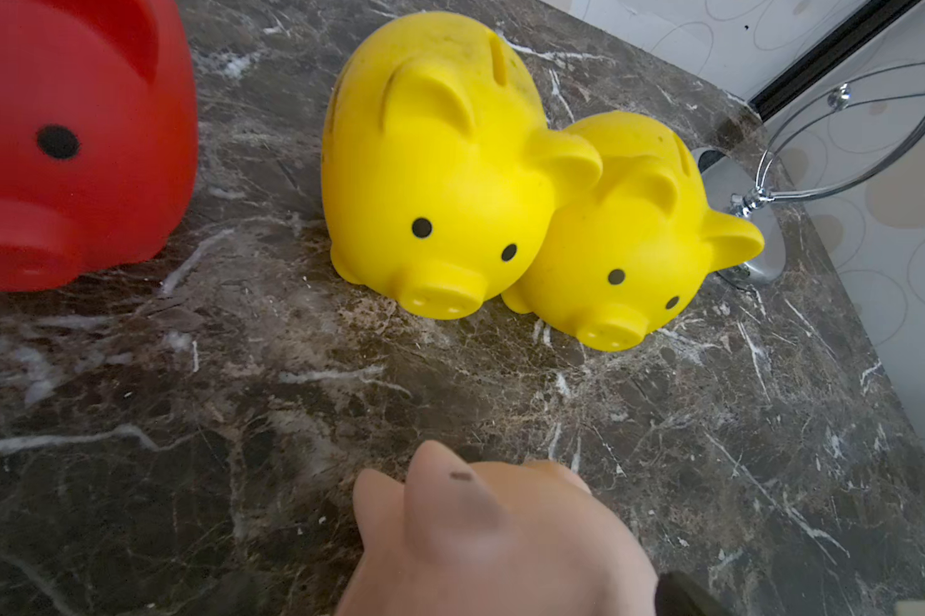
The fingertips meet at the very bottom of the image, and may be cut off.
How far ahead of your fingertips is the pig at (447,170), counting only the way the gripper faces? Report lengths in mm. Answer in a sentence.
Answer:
In the pointing direction, the distance still to close between the jaws and the pig at (447,170) is 91 mm.
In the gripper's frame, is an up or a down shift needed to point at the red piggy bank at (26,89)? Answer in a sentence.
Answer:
In the gripper frame, pointing straight at the red piggy bank at (26,89) requires the gripper to move up.
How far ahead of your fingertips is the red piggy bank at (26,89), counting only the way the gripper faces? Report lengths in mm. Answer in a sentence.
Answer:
In the pointing direction, the distance still to close between the jaws and the red piggy bank at (26,89) is 45 mm.
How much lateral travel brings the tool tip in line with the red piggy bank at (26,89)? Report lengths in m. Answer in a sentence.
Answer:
The arm's lateral step to align the jaws with the red piggy bank at (26,89) is 0.094 m left.
